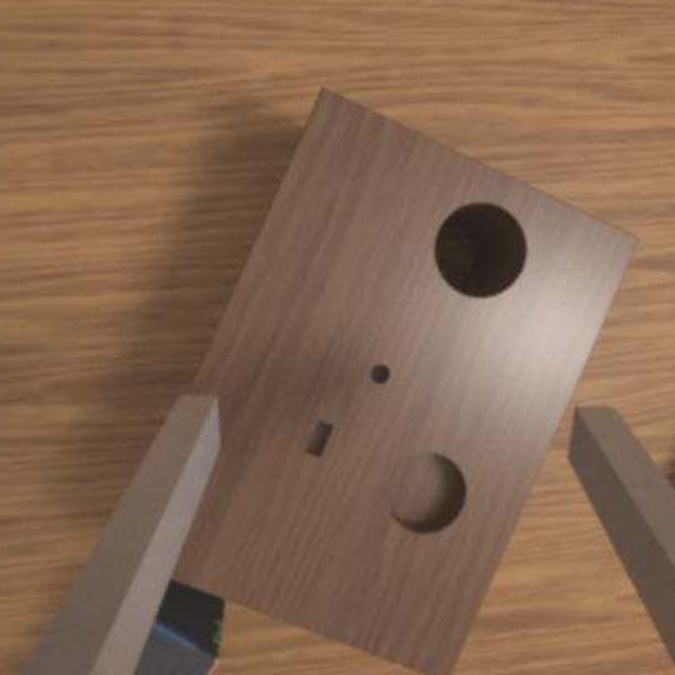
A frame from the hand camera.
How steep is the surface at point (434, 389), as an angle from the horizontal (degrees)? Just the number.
0
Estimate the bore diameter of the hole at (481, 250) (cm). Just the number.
3
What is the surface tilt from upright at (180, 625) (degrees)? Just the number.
0
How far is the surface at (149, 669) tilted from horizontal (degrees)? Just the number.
0
